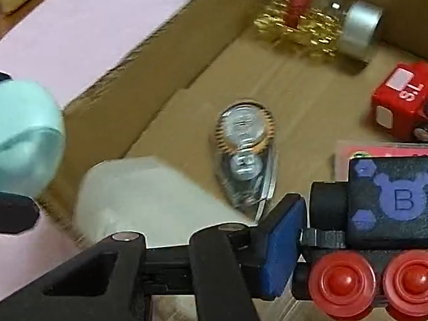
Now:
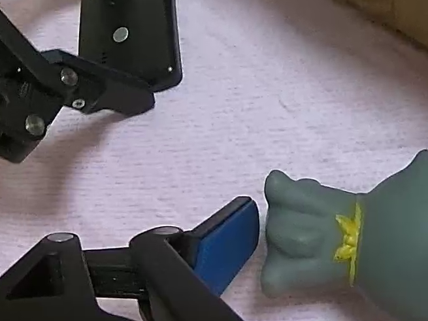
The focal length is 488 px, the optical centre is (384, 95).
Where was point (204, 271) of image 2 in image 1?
on the gripper
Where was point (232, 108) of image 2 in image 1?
out of view
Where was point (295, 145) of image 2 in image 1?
out of view
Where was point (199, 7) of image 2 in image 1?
out of view
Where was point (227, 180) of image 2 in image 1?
out of view
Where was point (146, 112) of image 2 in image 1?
out of view
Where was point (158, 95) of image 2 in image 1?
out of view
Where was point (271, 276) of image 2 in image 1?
out of view
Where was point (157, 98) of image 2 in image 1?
out of view
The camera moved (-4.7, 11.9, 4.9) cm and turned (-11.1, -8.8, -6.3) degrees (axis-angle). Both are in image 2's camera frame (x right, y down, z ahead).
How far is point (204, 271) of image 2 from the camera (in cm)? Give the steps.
In image 1: it moves with the camera, so can't triangulate
Estimated depth: about 10.7 cm
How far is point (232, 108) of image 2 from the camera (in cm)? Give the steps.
In image 1: out of view, so can't triangulate
Estimated depth: about 18.7 cm
